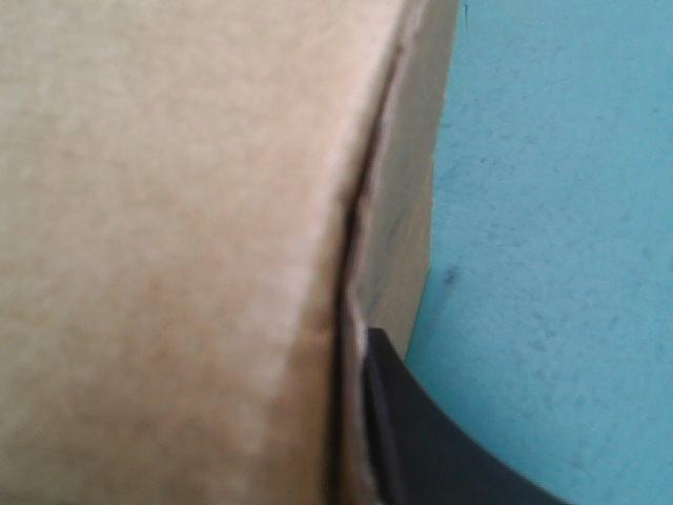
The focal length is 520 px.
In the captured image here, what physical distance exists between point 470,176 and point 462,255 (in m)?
0.039

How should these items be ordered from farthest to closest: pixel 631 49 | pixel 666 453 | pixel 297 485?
pixel 631 49 → pixel 666 453 → pixel 297 485

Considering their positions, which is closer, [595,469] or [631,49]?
[595,469]

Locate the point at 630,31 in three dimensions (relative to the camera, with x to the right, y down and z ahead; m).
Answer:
(0.142, -0.095, 0.253)

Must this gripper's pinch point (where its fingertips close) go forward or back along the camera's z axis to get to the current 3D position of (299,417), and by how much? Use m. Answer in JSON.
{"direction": "back", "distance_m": 0.055}

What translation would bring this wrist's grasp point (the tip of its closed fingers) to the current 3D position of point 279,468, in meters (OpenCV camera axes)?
(-0.008, -0.002, -0.057)

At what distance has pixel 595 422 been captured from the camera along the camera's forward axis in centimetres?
20.8

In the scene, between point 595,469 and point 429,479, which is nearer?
point 429,479

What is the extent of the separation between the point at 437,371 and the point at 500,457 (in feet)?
0.131

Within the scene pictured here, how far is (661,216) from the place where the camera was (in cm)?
22.6

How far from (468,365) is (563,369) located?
0.124 feet

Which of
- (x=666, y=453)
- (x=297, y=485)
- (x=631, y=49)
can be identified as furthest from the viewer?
(x=631, y=49)

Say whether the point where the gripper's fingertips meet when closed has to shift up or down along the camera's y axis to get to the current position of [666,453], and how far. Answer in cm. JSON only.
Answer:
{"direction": "down", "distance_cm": 5.5}

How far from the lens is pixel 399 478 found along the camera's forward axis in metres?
0.064

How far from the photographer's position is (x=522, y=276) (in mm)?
230

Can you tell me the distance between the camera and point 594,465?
0.204 meters

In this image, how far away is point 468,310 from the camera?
231 mm

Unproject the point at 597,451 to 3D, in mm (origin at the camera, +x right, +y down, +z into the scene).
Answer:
(103, 88, 205)

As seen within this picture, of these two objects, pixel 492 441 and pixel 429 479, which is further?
pixel 492 441

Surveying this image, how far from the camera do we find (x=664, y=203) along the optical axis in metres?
0.227

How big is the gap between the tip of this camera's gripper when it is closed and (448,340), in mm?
118

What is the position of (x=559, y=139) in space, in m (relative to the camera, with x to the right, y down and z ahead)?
(0.105, -0.041, 0.245)

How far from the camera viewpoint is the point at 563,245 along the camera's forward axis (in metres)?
0.231

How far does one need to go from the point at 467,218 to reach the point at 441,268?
0.088ft

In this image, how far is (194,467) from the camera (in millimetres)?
63

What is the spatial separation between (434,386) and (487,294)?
0.153ft
